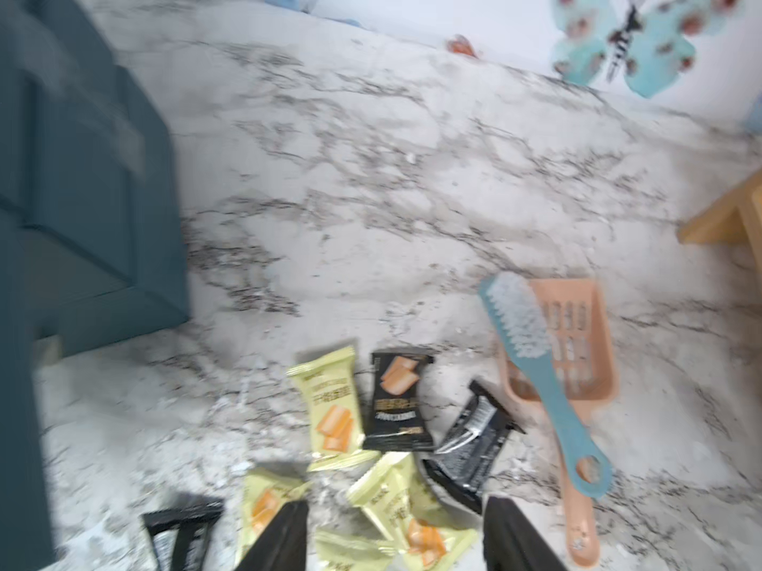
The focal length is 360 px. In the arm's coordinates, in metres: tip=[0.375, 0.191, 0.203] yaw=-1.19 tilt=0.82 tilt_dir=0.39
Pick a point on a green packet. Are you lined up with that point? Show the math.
Green packet: pixel (393, 496)
Spot straight below the gripper: (389, 486)
Gap right in the picture ~ 0.003 m
Gap up in the picture ~ -0.007 m
Picture right, in the arm's axes = (cos(yaw), sin(yaw)) = (cos(-1.19), sin(-1.19)) = (0.372, -0.928)
Picture up, in the arm's axes = (-sin(yaw), cos(yaw)) = (0.928, 0.372)
Move = gap right * picture right + gap up * picture up = 0.003 * (0.372, -0.928) + (-0.007) * (0.928, 0.372) = (-0.005, -0.005) m
Goal = tip + move = (0.375, 0.191) + (-0.005, -0.005) = (0.370, 0.186) m
Length of the move = sqrt((-0.005)**2 + (-0.005)**2) = 0.007 m
Lined up (within 0.02 m)? 0.007 < 0.02, so yes
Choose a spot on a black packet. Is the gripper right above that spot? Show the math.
Black packet: pixel (457, 467)
Spot straight below the gripper: (389, 486)
Gap right in the picture ~ 0.050 m
Gap up in the picture ~ 0.014 m
Picture right, in the arm's axes = (cos(yaw), sin(yaw)) = (cos(-1.19), sin(-1.19)) = (0.372, -0.928)
Picture up, in the arm's axes = (-sin(yaw), cos(yaw)) = (0.928, 0.372)
Move = gap right * picture right + gap up * picture up = 0.050 * (0.372, -0.928) + 0.014 * (0.928, 0.372) = (0.032, -0.041) m
Goal = tip + move = (0.375, 0.191) + (0.032, -0.041) = (0.407, 0.150) m
Length of the move = sqrt(0.032**2 + (-0.041)**2) = 0.052 m
Lined up (within 0.02 m)? 0.052 >= 0.02, so no
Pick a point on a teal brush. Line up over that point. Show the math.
Teal brush: pixel (508, 295)
Spot straight below the gripper: (389, 486)
Gap right in the picture ~ 0.091 m
Gap up in the picture ~ 0.131 m
Picture right, in the arm's axes = (cos(yaw), sin(yaw)) = (cos(-1.19), sin(-1.19)) = (0.372, -0.928)
Picture up, in the arm's axes = (-sin(yaw), cos(yaw)) = (0.928, 0.372)
Move = gap right * picture right + gap up * picture up = 0.091 * (0.372, -0.928) + 0.131 * (0.928, 0.372) = (0.155, -0.036) m
Goal = tip + move = (0.375, 0.191) + (0.155, -0.036) = (0.530, 0.155) m
Length of the move = sqrt(0.155**2 + (-0.036)**2) = 0.159 m
Lined up before the move (within 0.02 m)? 0.159 >= 0.02, so no
